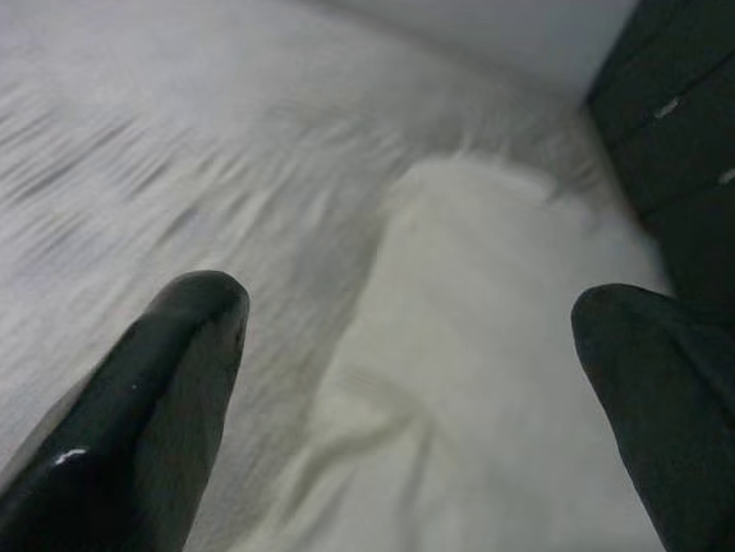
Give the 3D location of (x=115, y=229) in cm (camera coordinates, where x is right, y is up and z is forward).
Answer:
(-25.9, 4.8, 53.3)

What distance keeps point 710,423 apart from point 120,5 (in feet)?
3.601

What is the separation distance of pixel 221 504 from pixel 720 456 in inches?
14.79

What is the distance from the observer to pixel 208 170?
2.128ft

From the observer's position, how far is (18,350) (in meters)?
0.413

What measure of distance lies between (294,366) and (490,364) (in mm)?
207

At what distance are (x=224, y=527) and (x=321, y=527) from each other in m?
0.130

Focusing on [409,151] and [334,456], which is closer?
[334,456]

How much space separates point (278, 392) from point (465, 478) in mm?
219

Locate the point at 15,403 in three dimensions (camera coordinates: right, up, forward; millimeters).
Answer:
(-260, -94, 385)

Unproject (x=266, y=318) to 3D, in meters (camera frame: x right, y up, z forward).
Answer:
(-0.099, -0.042, 0.508)

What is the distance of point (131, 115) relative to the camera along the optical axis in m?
0.682

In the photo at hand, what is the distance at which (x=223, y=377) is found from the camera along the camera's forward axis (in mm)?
91

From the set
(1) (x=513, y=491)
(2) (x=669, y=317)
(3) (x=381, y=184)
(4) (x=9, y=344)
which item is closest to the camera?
(2) (x=669, y=317)

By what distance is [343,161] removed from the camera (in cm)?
76.4

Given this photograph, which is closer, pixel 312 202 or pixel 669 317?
pixel 669 317

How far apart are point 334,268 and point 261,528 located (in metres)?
0.340

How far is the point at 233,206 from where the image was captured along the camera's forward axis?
0.615 meters

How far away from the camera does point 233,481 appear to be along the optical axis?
1.280 ft

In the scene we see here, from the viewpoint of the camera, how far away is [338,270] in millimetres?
591

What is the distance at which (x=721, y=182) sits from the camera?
2.335ft

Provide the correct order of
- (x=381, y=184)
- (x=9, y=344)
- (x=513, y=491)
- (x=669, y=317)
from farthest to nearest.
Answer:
(x=381, y=184)
(x=9, y=344)
(x=513, y=491)
(x=669, y=317)

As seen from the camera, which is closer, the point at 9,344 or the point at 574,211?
the point at 9,344
